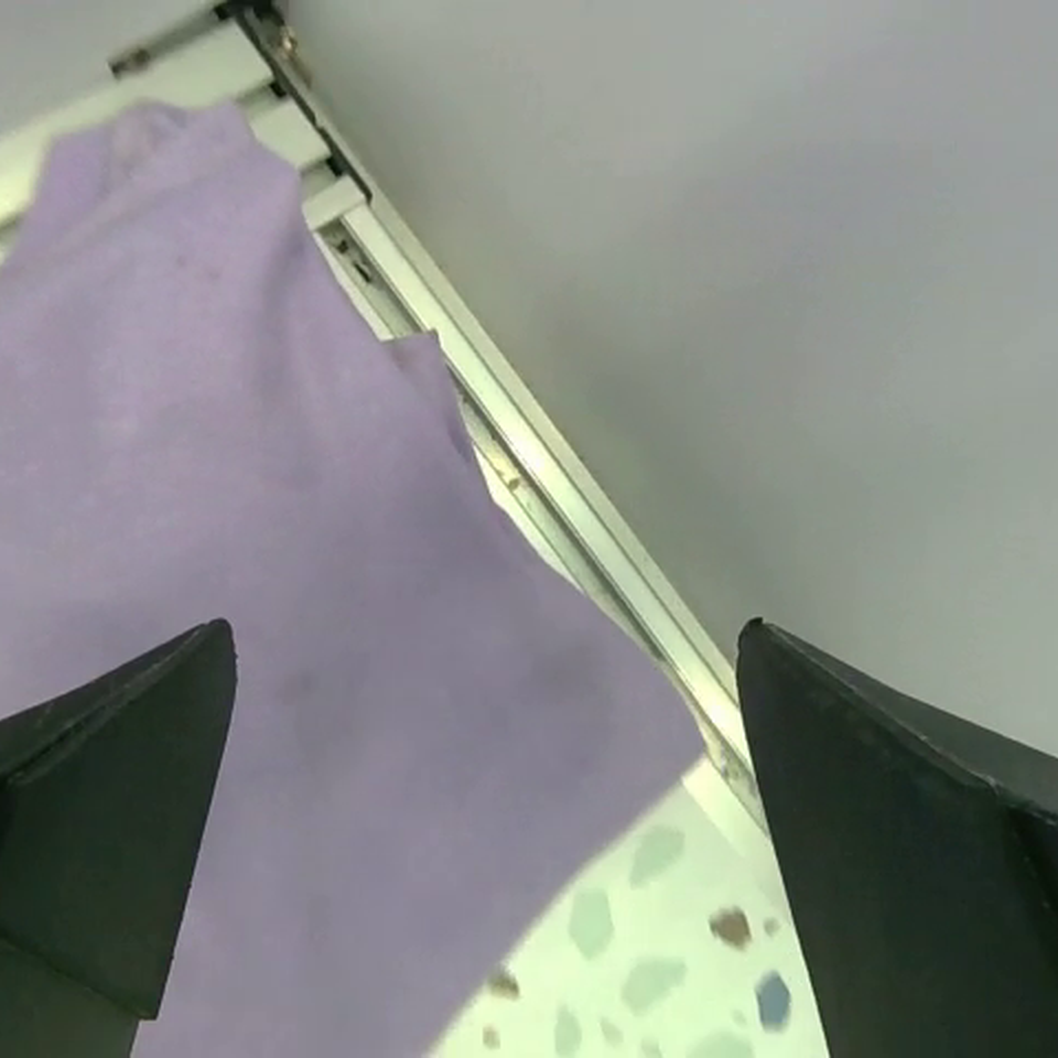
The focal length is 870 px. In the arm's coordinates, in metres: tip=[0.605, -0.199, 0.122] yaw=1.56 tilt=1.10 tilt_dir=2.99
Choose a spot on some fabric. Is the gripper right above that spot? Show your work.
Fabric: pixel (153, 439)
Going straight down, the gripper lands at: (399, 675)
Offset right in the image ≈ -0.068 m
Offset up in the image ≈ 0.060 m
Image right, in the arm's axes = (cos(yaw), sin(yaw)) = (cos(1.56), sin(1.56)) = (0.011, 1.000)
Image up, in the arm's axes = (-sin(yaw), cos(yaw)) = (-1.000, 0.011)
Move = offset right × image right + offset up × image up = -0.068 × (0.011, 1.000) + 0.060 × (-1.000, 0.011) = (-0.061, -0.067) m
Goal = tip + move = (0.605, -0.199) + (-0.061, -0.067) = (0.544, -0.266) m
Distance to move = √((-0.061)² + (-0.067)²) = 0.091 m
Lined up (within 0.02 m)? 0.091 ≥ 0.02, so no
